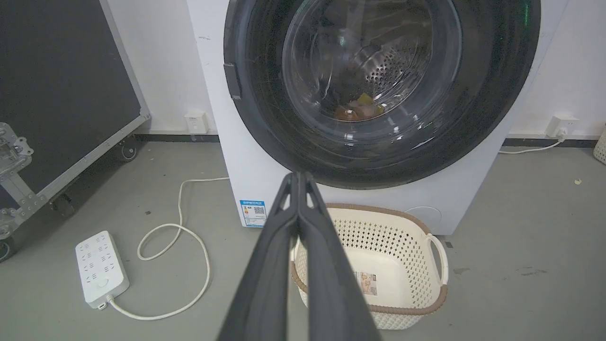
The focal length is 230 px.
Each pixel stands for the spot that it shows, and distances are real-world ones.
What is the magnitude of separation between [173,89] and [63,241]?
72.0 centimetres

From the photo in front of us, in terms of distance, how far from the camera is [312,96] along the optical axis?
0.479m

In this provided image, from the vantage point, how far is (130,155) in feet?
3.590

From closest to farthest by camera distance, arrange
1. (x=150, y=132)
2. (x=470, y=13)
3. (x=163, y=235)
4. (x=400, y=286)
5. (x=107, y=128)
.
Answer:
(x=470, y=13), (x=400, y=286), (x=163, y=235), (x=107, y=128), (x=150, y=132)

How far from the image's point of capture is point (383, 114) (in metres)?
0.488

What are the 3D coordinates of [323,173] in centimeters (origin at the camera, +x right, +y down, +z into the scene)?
(4.5, 1.9, 50.7)

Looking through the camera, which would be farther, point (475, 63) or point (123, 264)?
point (123, 264)

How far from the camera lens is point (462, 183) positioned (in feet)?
1.767

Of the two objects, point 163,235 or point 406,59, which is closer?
point 406,59

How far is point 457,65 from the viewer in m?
0.388

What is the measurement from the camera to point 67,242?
71.9 cm

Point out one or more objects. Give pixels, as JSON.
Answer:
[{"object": "small triangular cut-out", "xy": [285, 201]}]

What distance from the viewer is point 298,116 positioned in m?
0.482

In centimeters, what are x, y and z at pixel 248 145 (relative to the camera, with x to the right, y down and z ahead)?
(-12.4, -4.4, 52.5)

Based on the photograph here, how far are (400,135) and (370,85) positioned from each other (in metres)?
0.116

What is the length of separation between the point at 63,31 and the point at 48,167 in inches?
17.67

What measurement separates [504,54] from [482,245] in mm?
553

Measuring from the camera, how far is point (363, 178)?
0.502m
